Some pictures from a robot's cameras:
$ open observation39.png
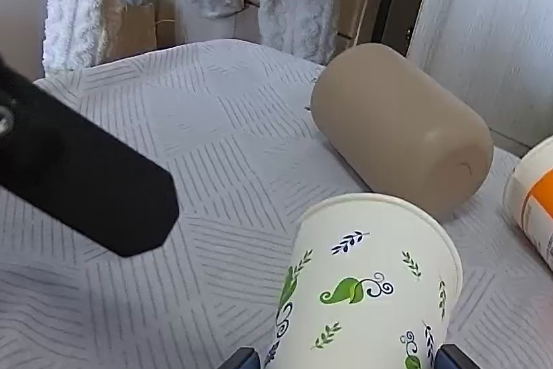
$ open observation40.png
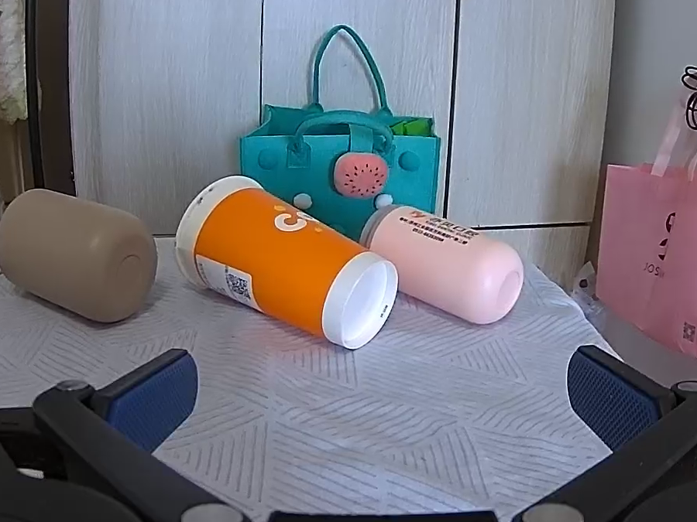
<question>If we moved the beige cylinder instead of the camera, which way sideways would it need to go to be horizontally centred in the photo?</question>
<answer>Right</answer>
